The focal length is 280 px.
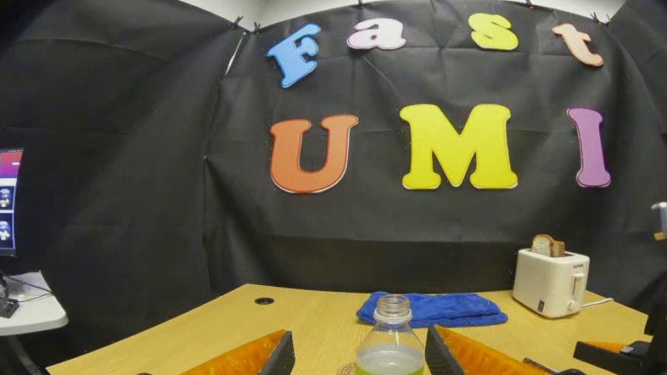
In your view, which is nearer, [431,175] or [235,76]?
[431,175]

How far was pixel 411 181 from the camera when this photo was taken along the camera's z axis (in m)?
0.681

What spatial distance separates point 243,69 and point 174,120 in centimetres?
40.1

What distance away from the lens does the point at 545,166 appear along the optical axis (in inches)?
23.37

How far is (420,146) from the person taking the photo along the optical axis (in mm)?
692

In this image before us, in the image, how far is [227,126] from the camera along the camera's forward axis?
93.8 cm

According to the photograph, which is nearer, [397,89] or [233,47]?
[397,89]

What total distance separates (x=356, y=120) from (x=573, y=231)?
2.461 ft

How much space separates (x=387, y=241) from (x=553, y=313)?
0.455 meters

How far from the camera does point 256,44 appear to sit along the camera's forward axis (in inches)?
43.59

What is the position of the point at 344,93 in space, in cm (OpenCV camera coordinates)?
(3.0, -34.2, 82.1)

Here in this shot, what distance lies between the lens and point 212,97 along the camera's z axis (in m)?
0.957

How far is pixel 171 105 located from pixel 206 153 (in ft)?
0.831

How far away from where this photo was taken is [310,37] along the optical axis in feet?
3.155

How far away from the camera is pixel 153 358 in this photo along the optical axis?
0.916 feet

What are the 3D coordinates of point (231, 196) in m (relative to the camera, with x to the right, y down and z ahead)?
(-0.335, 0.025, 0.845)

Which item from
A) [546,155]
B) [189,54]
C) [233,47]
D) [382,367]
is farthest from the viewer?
[233,47]

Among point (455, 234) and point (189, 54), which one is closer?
point (455, 234)

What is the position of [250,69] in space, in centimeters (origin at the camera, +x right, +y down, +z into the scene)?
(-35.4, -57.0, 101.4)

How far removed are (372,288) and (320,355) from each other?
13.71 inches

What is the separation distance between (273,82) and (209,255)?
0.741m

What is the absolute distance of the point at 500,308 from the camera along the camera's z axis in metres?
0.478

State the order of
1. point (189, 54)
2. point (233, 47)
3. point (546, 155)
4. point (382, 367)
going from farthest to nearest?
point (233, 47), point (189, 54), point (546, 155), point (382, 367)
